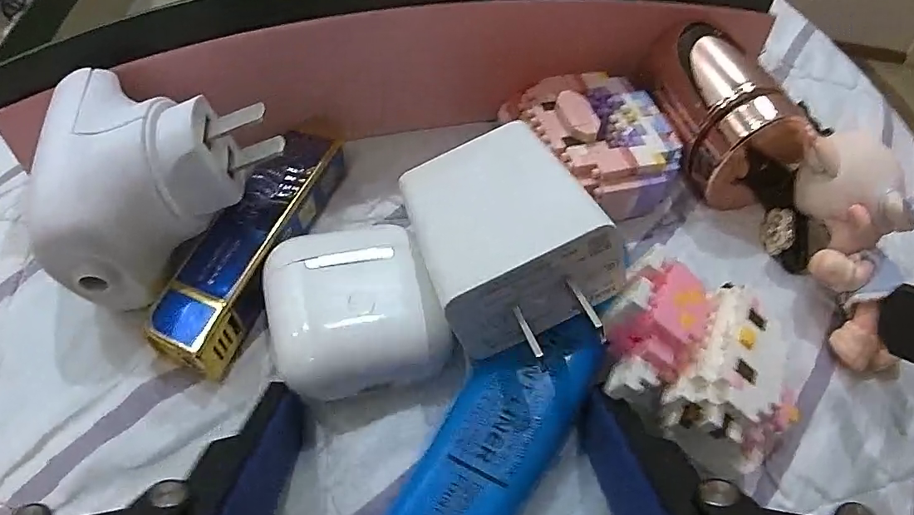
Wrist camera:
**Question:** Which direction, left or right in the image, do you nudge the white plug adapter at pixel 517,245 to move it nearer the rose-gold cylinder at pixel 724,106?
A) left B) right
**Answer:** B

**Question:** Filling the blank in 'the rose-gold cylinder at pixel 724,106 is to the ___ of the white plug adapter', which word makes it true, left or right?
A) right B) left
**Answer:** A

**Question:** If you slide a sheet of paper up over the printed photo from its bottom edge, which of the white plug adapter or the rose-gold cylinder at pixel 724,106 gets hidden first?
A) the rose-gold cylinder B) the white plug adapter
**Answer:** B

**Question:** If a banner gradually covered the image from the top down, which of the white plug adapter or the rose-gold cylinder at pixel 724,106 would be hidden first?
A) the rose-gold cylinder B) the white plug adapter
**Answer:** A

